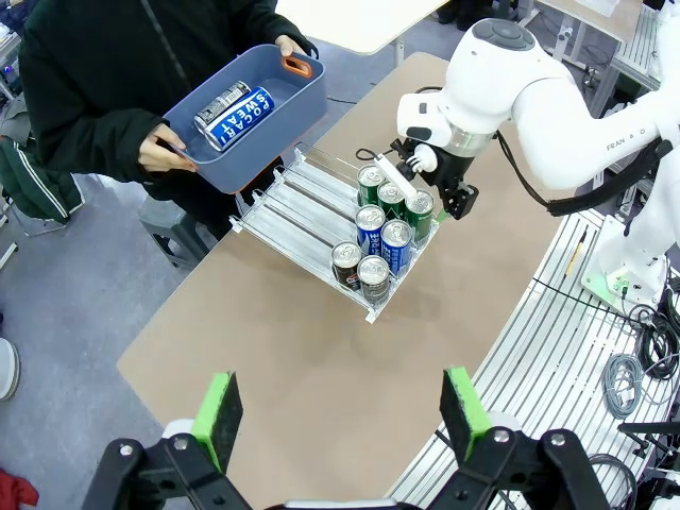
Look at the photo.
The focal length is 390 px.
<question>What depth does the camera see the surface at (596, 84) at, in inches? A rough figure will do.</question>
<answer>82 inches</answer>
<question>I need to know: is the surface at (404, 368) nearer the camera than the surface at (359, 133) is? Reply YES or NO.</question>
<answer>YES</answer>
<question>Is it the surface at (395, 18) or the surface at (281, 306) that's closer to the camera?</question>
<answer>the surface at (281, 306)</answer>
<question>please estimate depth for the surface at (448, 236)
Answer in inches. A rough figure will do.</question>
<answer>30 inches</answer>
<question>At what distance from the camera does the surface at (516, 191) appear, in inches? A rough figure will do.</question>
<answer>31 inches</answer>
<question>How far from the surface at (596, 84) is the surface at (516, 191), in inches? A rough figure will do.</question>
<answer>87 inches</answer>
